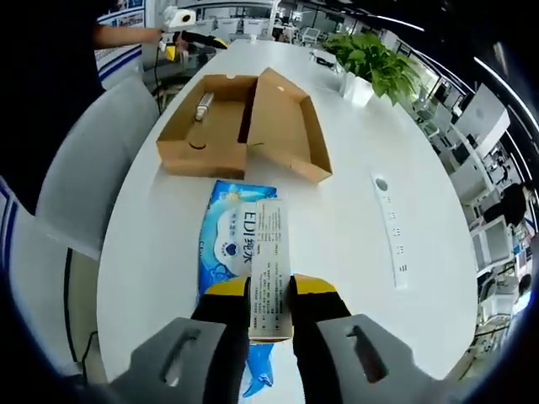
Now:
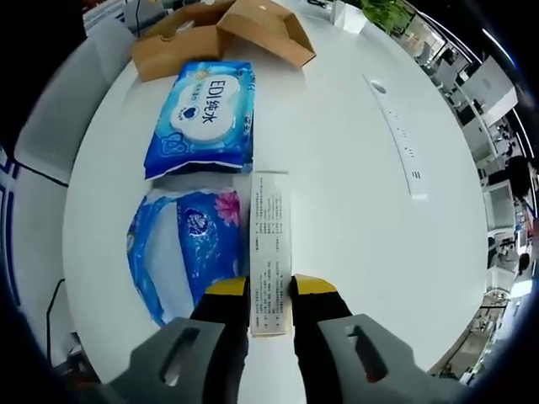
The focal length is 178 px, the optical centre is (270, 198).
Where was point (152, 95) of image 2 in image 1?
[182, 198]
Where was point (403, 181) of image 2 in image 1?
[391, 276]
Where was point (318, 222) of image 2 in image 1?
hidden
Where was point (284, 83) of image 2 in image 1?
[302, 201]
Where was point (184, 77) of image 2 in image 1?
[218, 198]
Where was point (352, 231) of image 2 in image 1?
hidden
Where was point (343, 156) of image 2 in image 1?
[344, 271]
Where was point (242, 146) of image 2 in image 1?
hidden
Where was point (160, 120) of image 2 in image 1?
[203, 247]
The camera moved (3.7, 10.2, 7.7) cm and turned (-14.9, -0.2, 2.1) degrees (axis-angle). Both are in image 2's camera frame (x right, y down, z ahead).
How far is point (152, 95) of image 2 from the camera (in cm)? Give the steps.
In image 1: (182, 198)
Lens distortion: too large to triangulate
Estimated depth ~ 21.0 cm
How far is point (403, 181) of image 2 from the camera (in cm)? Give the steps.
In image 1: (391, 276)
Lens distortion: too large to triangulate
Estimated depth ~ 21.9 cm
